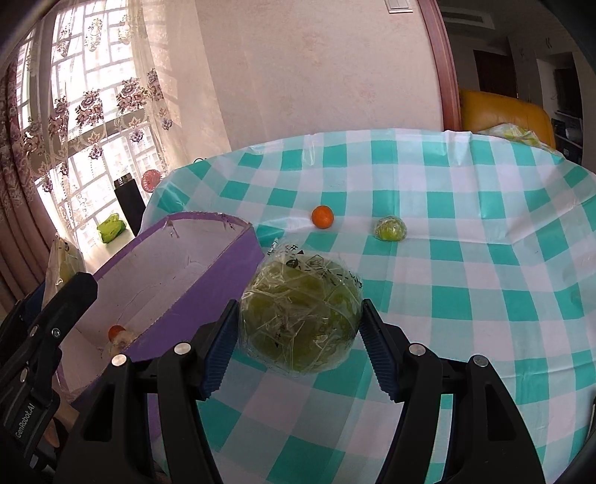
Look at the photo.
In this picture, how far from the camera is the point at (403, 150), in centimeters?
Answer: 41.6
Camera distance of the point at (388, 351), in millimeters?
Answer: 76
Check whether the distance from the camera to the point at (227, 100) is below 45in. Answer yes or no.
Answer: Yes.
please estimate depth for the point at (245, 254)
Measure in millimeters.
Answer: 256
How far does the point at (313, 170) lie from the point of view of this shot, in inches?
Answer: 20.0
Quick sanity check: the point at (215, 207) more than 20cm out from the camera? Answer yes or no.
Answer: Yes.
